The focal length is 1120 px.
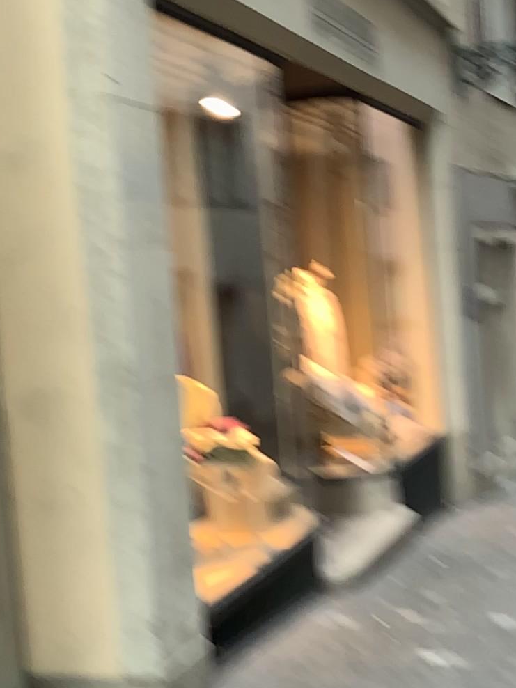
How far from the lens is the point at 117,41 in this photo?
4024mm

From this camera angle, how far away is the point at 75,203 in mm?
4020

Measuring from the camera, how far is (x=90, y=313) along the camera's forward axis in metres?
4.04

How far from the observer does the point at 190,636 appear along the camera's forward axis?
4.27m

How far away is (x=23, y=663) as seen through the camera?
13.9 ft

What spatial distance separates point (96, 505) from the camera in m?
4.10

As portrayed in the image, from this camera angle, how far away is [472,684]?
4543mm
